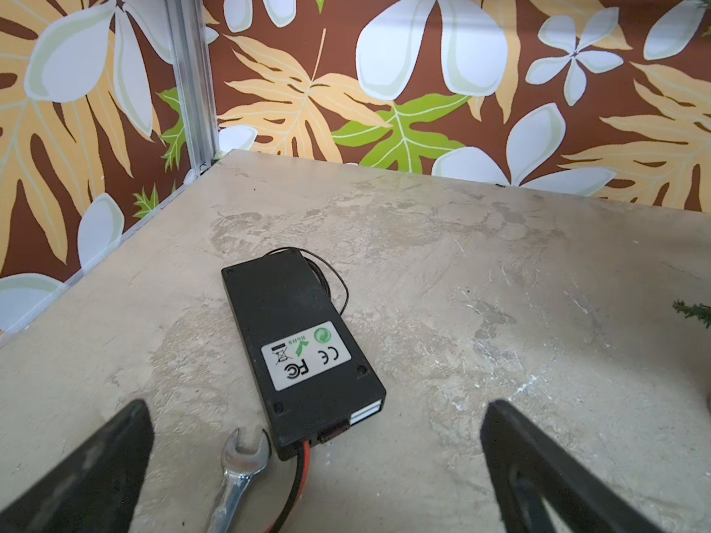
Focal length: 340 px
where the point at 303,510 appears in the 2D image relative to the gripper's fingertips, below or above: Below.
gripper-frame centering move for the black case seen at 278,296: 3 centimeters to the left, then 7 centimeters down.
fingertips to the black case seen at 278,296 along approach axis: 14 centimeters.
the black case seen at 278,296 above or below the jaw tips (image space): Above.
